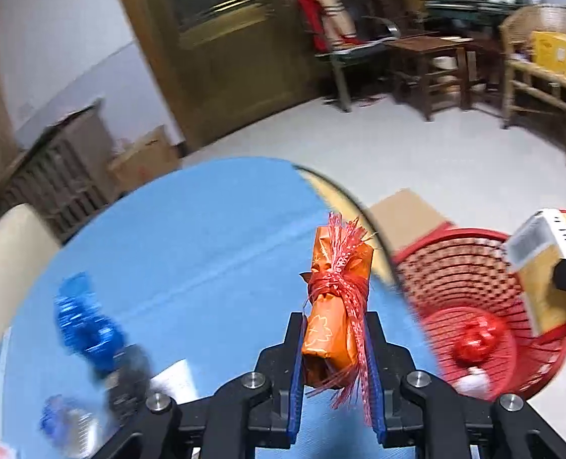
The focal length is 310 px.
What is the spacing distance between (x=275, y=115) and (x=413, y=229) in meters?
2.296

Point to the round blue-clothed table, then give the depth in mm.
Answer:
(210, 249), 432 mm

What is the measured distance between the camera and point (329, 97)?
8.248 ft

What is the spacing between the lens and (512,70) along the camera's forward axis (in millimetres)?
1140

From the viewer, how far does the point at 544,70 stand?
93.9 centimetres

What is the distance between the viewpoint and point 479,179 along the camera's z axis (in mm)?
1181

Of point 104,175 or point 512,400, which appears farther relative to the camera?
point 104,175

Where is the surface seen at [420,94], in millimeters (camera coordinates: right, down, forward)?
(812, -843, 1629)

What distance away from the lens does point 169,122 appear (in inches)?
94.04

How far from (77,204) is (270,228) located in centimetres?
210.3

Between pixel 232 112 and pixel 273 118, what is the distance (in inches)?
14.50

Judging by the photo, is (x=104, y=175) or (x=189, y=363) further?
(x=104, y=175)

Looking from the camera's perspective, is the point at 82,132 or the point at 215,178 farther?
the point at 82,132

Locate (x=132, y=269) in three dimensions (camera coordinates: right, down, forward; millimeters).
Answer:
(-257, 64, 476)

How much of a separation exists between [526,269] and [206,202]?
489 millimetres

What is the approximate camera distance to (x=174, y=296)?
1.273 feet

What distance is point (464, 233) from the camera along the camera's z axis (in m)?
0.360

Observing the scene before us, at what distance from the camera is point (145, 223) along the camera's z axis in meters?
0.576
